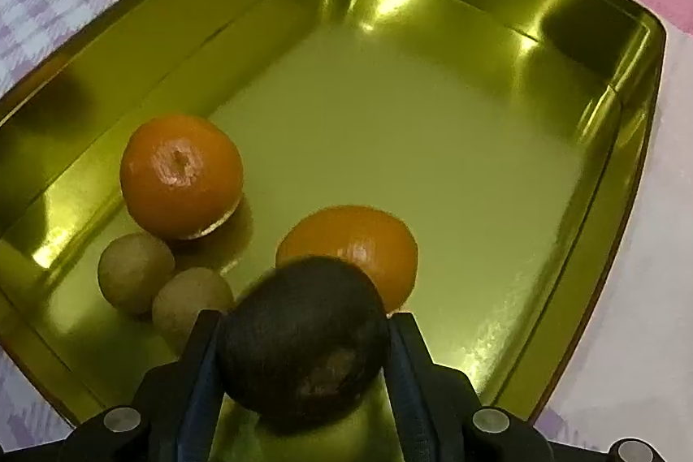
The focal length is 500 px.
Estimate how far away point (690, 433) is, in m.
0.124
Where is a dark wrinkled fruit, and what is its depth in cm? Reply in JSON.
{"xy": [303, 347], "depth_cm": 9.9}
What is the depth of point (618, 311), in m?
0.150
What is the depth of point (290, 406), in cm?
10.0
